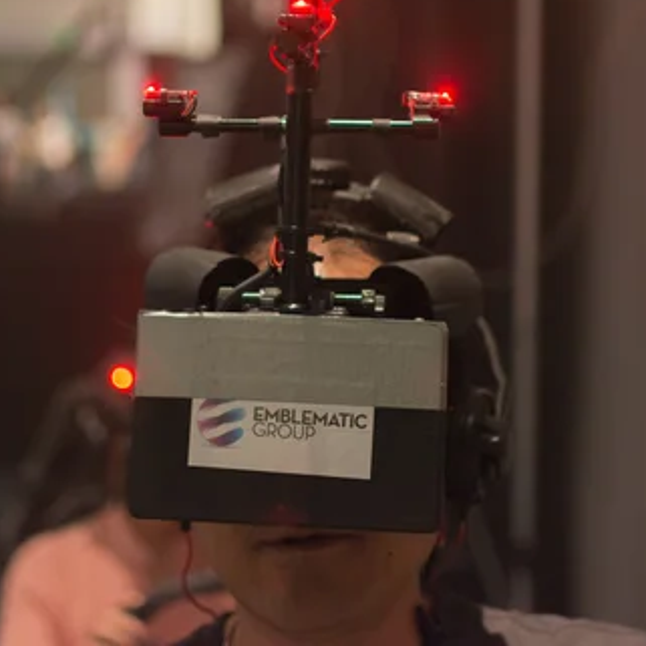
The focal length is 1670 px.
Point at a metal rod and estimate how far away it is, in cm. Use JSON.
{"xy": [280, 125], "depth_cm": 95.3}
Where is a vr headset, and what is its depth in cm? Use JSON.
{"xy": [310, 339], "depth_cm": 90.4}
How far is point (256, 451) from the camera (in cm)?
90.2
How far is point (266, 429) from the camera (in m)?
0.902
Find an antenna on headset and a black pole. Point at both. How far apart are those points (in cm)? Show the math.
Antenna on headset: pixel (300, 113), depth ≈ 93.5 cm
Black pole: pixel (296, 186), depth ≈ 93.5 cm
Difference in the image plane ≈ 4.1 cm
Depth difference = 93.5 - 93.5 = 0.0 cm
Distance = √(difference in the image plane² + depth difference²) = √(4.1² + 0.0²) = 4.1 cm
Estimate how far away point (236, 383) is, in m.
0.906
